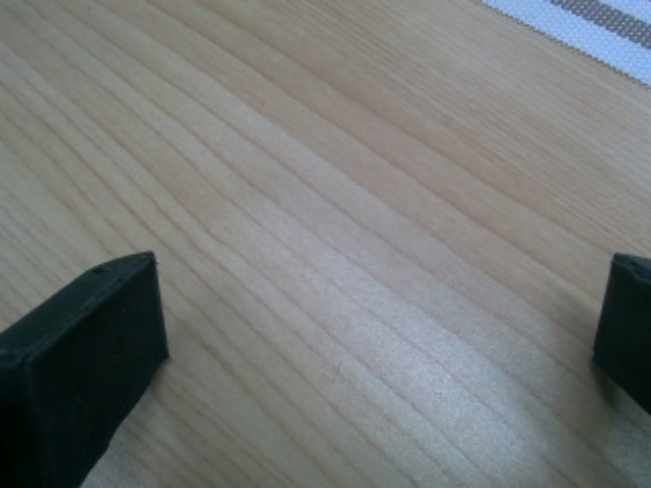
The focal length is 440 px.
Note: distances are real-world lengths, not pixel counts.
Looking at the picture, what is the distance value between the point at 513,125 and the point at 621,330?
67mm

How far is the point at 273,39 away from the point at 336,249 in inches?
3.00

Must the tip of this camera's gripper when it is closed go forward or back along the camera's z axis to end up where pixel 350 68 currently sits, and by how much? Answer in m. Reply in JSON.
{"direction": "forward", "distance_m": 0.022}

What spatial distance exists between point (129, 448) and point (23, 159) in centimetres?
8.3

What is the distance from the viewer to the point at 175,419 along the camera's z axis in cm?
9.3

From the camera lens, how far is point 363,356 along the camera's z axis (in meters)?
0.10

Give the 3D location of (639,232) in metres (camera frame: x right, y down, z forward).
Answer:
(0.078, -0.003, 0.107)

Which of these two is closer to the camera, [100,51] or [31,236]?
[31,236]

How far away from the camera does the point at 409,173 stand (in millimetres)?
117

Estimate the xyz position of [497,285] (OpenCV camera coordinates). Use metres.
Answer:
(0.040, 0.010, 0.103)

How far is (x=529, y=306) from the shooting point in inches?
3.95

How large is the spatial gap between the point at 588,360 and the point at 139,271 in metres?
0.09

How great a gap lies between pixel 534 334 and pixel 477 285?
0.02 m

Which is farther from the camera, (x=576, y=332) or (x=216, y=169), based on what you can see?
(x=216, y=169)

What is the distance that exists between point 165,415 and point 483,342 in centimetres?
7.0

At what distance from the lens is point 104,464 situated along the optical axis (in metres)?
0.09

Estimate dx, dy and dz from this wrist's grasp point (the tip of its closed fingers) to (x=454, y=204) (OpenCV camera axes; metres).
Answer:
(0.021, -0.017, 0.000)

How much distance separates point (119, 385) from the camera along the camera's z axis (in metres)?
0.07

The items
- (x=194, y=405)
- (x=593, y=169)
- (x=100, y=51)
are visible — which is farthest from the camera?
(x=100, y=51)

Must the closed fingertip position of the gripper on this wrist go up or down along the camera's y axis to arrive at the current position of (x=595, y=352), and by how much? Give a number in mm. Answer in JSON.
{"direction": "down", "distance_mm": 17}

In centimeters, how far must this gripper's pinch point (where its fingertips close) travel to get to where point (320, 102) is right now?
5.2

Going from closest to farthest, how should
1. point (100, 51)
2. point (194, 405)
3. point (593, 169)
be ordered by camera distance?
point (194, 405), point (593, 169), point (100, 51)

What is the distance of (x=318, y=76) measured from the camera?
0.437ft

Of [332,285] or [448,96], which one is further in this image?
[448,96]

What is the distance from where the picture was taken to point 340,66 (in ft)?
0.44

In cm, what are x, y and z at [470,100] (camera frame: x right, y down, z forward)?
(4.2, -4.2, 12.7)

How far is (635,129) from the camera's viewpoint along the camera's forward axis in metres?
0.12
